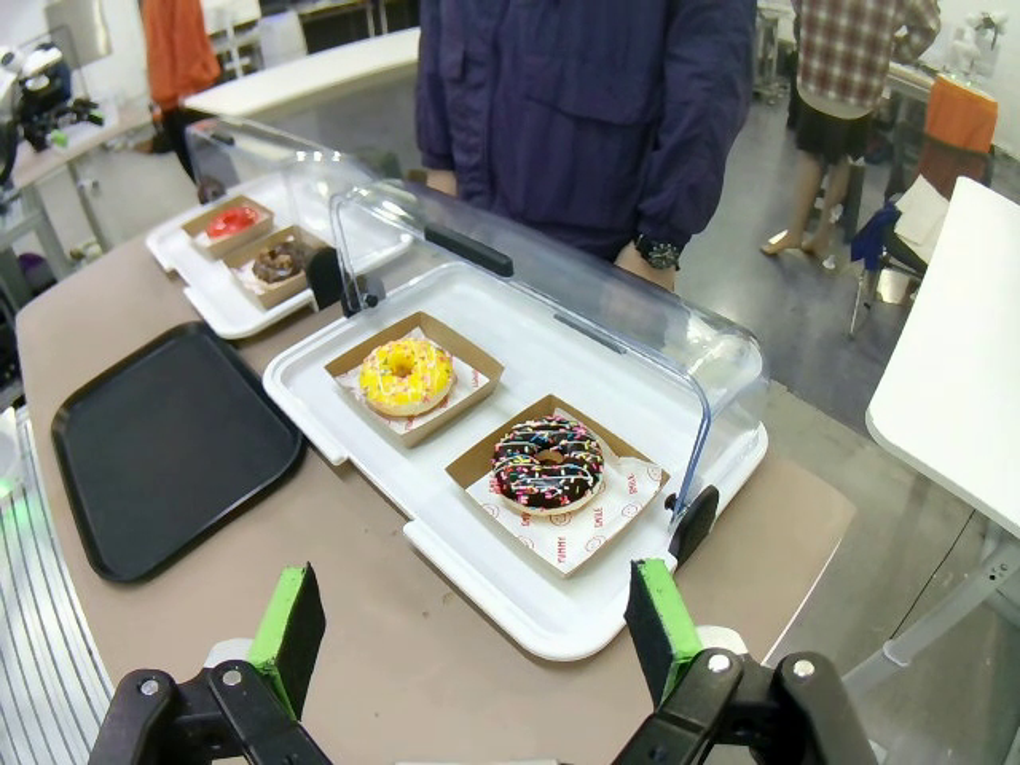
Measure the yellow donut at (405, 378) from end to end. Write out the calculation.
Real size ≈ 9.7 cm
Edge pixels: (359, 376), (455, 376)
Apparent size = 455 - 359 = 96 px
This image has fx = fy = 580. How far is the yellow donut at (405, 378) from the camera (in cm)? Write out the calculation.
Distance = focal length × real size / apparent size = 580 × 9.7 / 96 = 58.6 cm
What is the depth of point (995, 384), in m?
0.564
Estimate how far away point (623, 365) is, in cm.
59.1
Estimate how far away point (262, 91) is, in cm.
173.6
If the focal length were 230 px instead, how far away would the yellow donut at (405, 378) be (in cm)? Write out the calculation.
Distance = focal length × real size / apparent size = 230 × 9.7 / 96 = 23.2 cm
